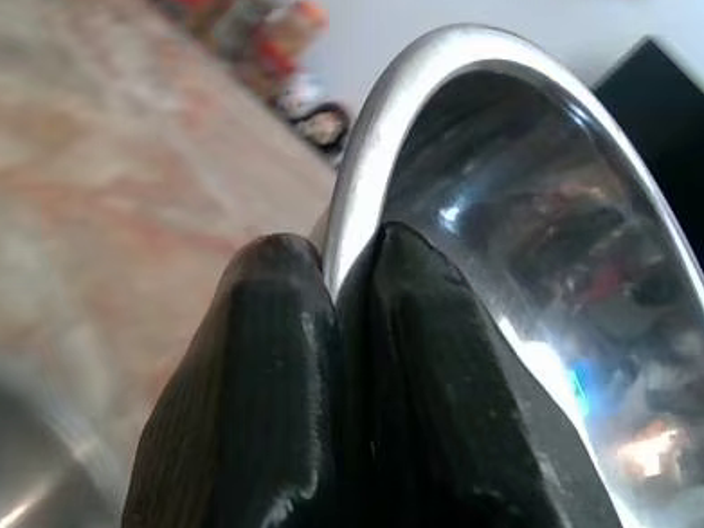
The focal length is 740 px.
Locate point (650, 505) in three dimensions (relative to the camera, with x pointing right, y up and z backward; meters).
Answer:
(0.080, -0.064, -0.209)

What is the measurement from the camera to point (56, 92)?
481 mm

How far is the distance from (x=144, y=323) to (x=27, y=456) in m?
0.169

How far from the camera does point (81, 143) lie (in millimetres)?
459

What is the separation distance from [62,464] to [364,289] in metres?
0.162

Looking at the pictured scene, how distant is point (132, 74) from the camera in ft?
2.045

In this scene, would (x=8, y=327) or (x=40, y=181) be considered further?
(x=40, y=181)

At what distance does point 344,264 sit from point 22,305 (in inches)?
10.43

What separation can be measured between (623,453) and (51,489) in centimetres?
16.3

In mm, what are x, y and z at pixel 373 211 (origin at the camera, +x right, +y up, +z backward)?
(3, 7, -94)

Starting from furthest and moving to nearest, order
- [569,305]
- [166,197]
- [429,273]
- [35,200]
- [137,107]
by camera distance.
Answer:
[137,107], [166,197], [35,200], [569,305], [429,273]

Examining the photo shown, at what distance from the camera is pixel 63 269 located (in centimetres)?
35.3

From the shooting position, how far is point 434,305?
0.075m

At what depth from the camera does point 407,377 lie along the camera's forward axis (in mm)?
70

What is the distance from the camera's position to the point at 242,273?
7.7 centimetres

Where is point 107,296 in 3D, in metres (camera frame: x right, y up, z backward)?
(-0.125, -0.017, -0.366)

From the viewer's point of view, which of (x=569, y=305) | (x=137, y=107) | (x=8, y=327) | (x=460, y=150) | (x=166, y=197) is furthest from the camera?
(x=137, y=107)

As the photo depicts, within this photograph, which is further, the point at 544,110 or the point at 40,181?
the point at 40,181

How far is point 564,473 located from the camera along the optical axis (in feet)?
0.210

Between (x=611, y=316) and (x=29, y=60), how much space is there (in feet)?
1.413

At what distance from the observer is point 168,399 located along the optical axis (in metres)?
0.070

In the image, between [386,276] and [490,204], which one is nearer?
[386,276]

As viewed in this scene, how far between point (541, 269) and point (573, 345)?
2.4cm
